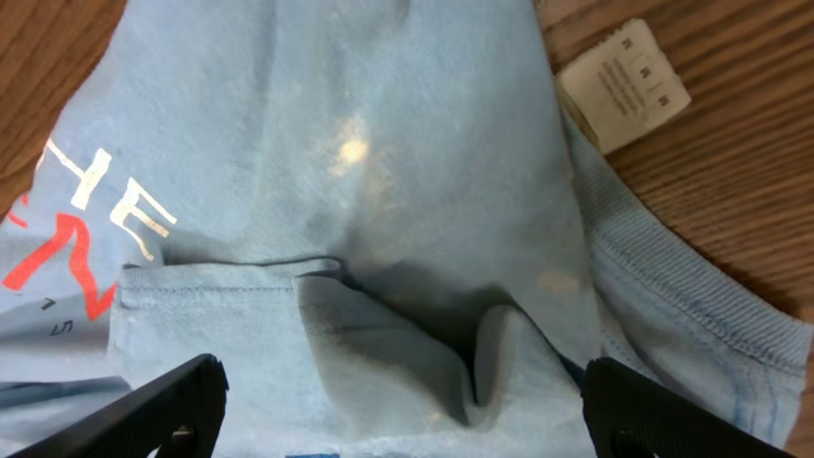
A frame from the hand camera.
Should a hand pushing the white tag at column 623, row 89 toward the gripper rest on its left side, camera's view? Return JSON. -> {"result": "no"}
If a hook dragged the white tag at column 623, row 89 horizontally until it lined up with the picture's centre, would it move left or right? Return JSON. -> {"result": "left"}
